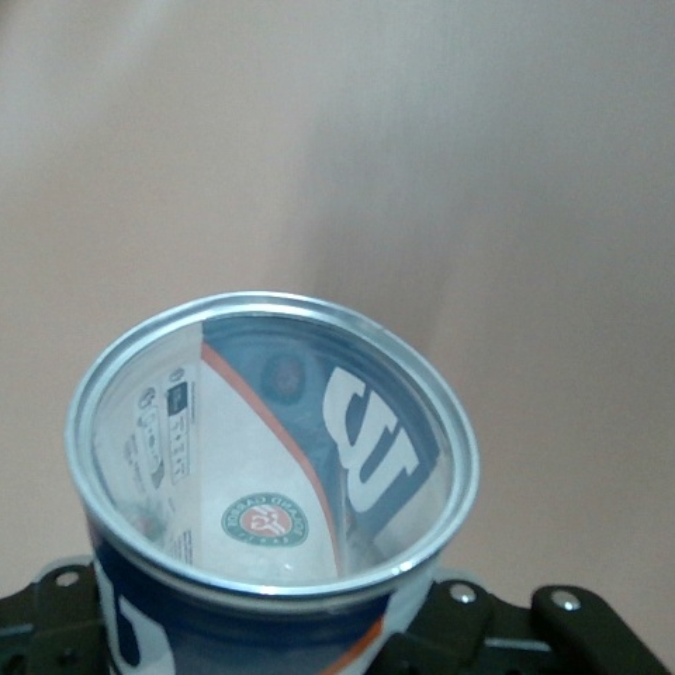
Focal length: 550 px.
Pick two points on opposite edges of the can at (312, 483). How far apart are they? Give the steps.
Actual span ~ 7.8 cm
Edges: (76, 483), (476, 483)
Span in the image = 476 - 76 = 400 px
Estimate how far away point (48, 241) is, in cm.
33.5
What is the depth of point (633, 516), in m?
0.317
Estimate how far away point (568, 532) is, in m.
0.319
